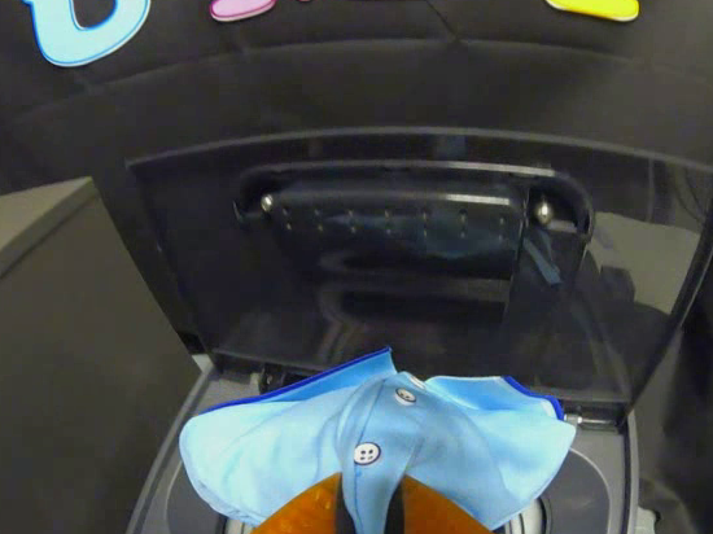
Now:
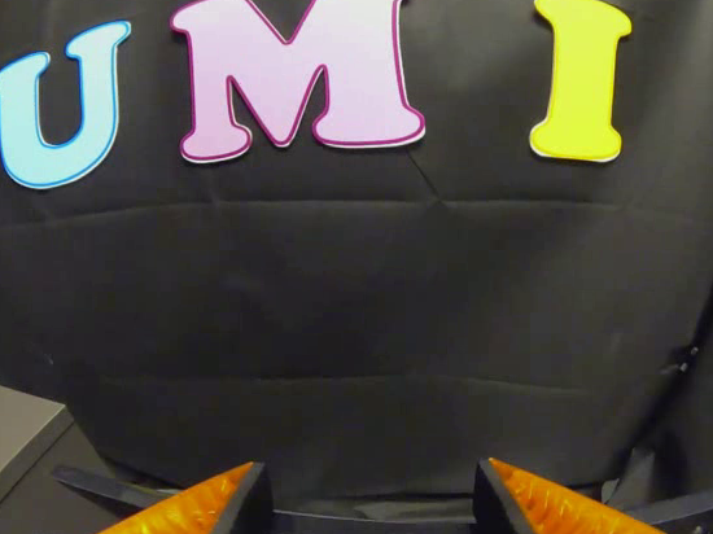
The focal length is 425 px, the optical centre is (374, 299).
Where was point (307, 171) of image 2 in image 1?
[330, 19]
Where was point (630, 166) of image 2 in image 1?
[649, 29]
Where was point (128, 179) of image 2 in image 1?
[162, 43]
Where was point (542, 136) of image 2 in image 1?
out of view
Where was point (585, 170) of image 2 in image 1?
[603, 26]
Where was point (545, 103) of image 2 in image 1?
out of view
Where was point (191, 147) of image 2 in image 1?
[219, 8]
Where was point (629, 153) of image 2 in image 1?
[647, 17]
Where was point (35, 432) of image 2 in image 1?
[66, 197]
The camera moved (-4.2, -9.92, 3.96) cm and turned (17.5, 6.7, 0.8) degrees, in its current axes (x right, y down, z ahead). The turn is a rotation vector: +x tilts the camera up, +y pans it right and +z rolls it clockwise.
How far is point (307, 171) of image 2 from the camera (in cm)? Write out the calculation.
In image 1: (330, 19)
Lens distortion: too large to triangulate
Depth by eye ≈ 57.4 cm
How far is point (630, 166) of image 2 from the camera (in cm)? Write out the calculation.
In image 1: (649, 29)
Lens distortion: too large to triangulate
Depth by eye ≈ 55.7 cm
